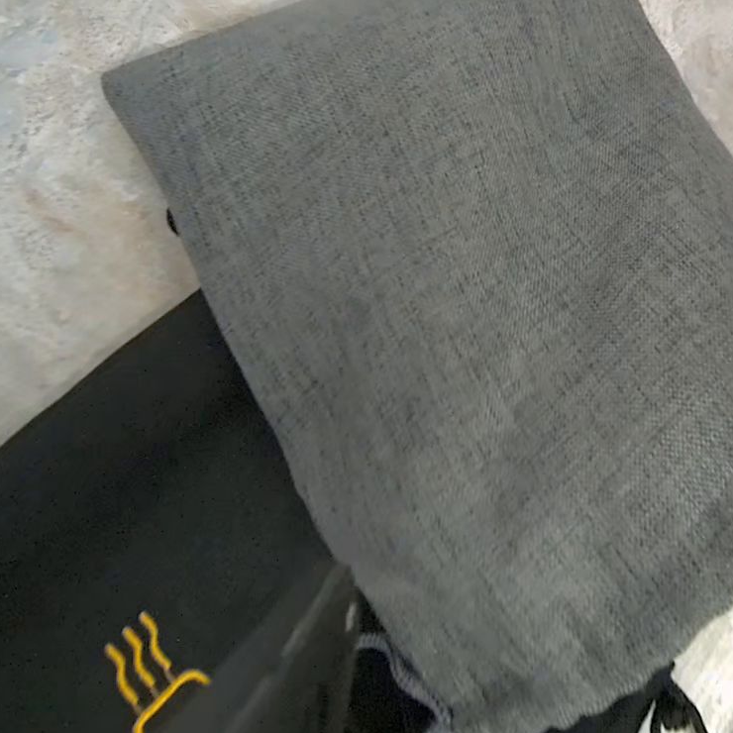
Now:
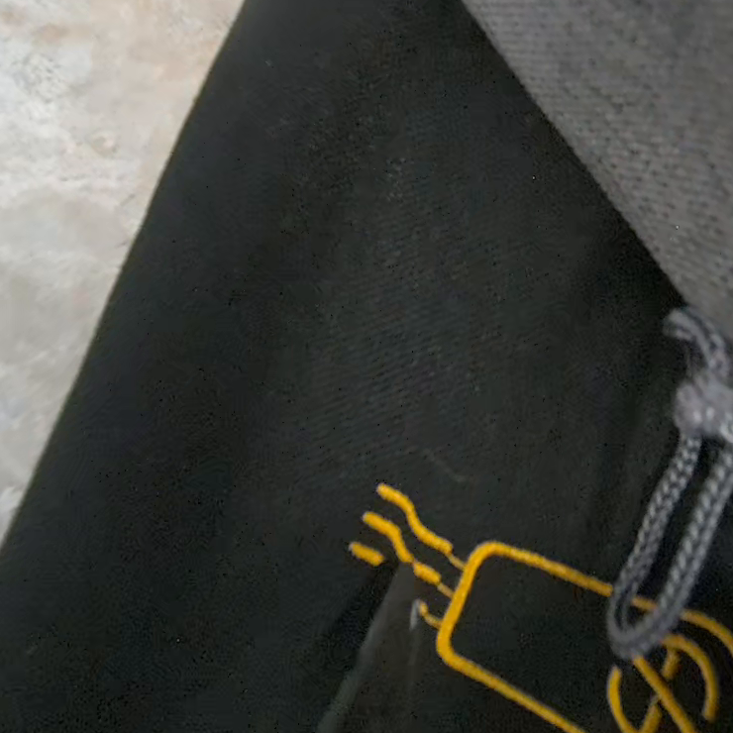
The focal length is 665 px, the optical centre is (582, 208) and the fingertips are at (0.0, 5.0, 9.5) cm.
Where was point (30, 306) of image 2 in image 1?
out of view
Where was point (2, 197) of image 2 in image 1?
out of view
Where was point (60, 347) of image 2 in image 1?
out of view
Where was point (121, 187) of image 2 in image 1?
[58, 349]
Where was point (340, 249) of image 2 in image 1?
[189, 460]
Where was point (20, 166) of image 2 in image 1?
out of view
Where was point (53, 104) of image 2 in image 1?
[35, 272]
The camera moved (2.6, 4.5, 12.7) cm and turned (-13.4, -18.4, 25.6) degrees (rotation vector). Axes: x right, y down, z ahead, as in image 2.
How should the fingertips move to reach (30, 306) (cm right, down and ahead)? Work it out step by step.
Same point in image 1: out of view, so can't triangulate
Depth: about 14.0 cm
Right of the camera: about -11.6 cm
Down from the camera: about 1.9 cm
Offset = (right, down, depth) - fingertips = (-11.6, 1.9, 14.0) - (0.0, 5.0, 9.5) = (-11.6, -3.1, 4.5) cm
Is that point where the fingertips would close? no
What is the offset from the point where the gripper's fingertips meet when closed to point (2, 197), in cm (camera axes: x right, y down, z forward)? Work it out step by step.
Same point in image 1: out of view, so can't triangulate
Depth: about 14.6 cm
Right of the camera = (x - centre x) * depth / focal length = (2 - 582) * 14.6 / 665 = -12.7 cm
Down from the camera = (y - centre y) * depth / focal length = (197 - 208) * 14.6 / 665 = -0.2 cm
Offset = (right, down, depth) - fingertips = (-12.7, -0.2, 14.6) - (0.0, 5.0, 9.5) = (-12.7, -5.2, 5.1) cm
Is that point where the fingertips would close? no
